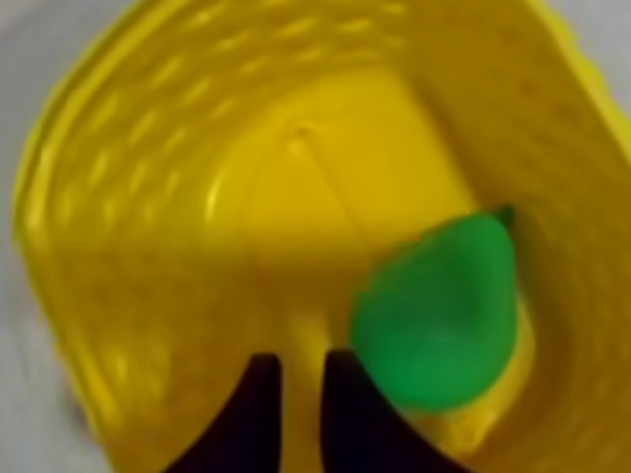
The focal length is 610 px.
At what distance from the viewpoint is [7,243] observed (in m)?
0.349

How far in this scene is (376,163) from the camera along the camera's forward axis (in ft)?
0.941

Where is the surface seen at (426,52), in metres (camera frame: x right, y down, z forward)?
(0.048, -0.078, 0.249)

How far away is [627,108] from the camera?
0.264 m

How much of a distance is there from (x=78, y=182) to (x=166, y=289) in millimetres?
65

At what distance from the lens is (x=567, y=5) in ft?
0.904

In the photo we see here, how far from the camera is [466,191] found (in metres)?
0.275

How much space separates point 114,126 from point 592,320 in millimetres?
204

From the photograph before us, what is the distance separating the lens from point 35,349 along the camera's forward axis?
1.102 feet

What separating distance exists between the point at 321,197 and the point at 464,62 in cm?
9.9

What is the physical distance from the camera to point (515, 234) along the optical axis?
254 mm

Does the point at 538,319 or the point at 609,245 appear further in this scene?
the point at 538,319

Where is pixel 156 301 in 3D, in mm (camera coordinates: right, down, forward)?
(-69, 29, 259)

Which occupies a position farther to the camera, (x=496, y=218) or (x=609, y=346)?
(x=496, y=218)

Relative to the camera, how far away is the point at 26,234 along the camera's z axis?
20.8 cm

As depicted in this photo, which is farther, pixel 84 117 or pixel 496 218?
pixel 496 218
